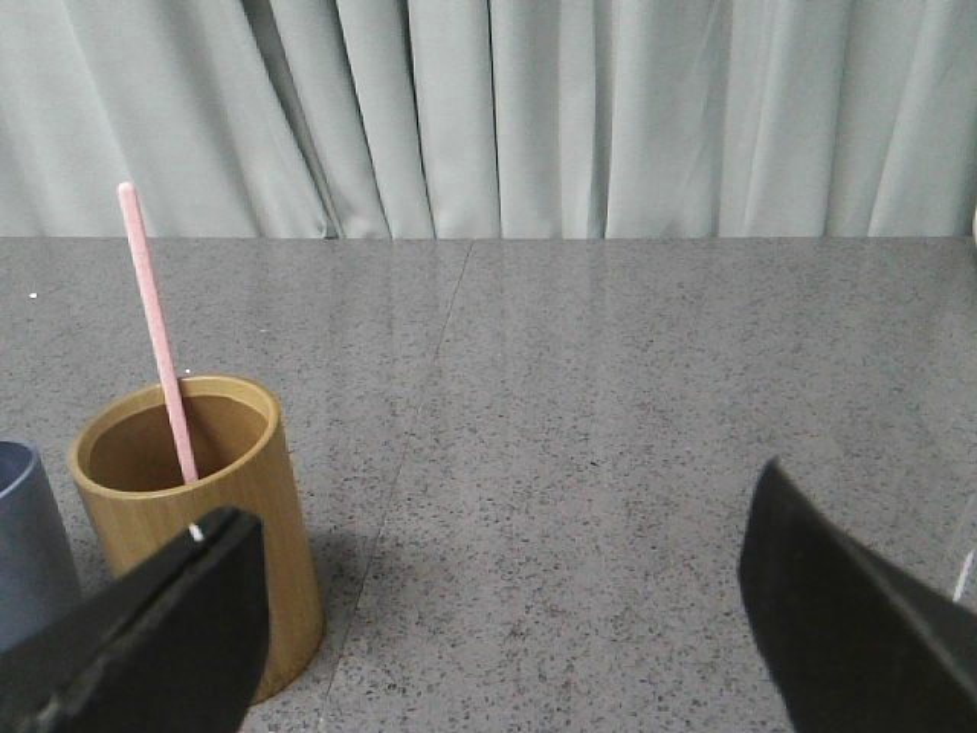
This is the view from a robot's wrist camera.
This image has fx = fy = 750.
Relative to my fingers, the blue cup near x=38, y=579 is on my left.
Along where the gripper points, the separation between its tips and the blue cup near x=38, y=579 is 167 mm.
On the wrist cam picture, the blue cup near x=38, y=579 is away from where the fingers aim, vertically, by 133 mm down.
